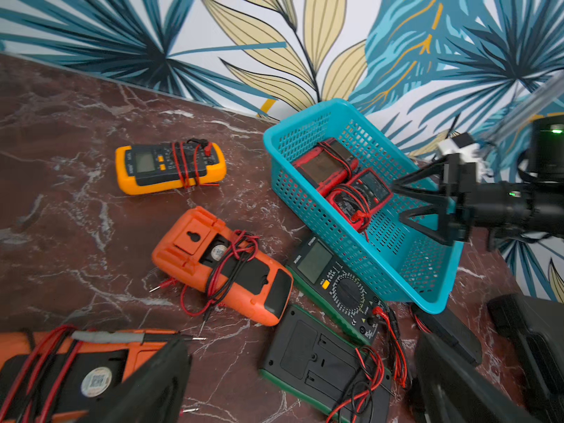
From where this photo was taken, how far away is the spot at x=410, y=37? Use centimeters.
roughly 46 centimeters
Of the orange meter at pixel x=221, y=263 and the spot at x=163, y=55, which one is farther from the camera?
the spot at x=163, y=55
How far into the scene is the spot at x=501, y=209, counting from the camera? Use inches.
roughly 10 inches
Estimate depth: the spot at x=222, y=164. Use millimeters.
roughly 382 millimeters
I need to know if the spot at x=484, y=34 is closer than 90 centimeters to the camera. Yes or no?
yes
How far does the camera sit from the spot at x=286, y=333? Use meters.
roughly 0.31 meters
